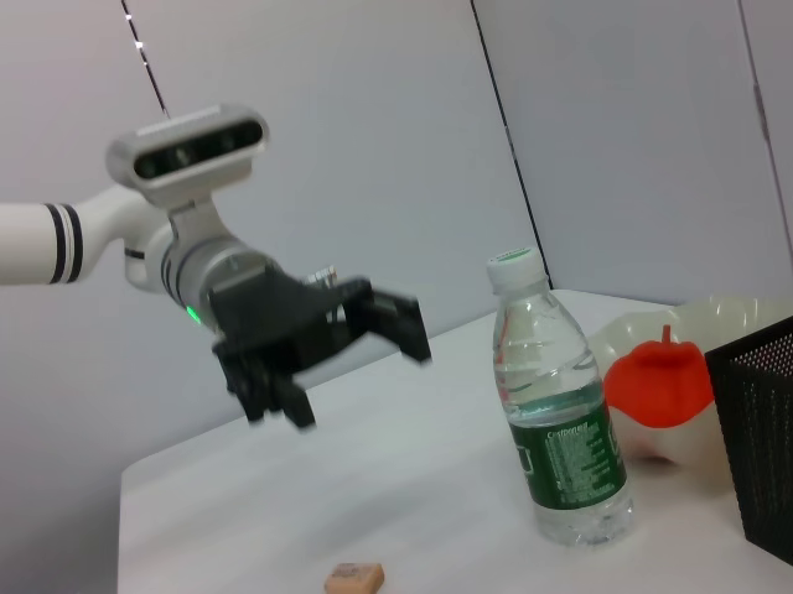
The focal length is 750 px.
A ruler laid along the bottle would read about 17.8 centimetres.
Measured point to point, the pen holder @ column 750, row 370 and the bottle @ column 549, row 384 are 10.7 centimetres apart.
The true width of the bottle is 5.8 centimetres.
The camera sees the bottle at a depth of 42.4 centimetres.
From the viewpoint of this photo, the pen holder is 35.4 centimetres away.
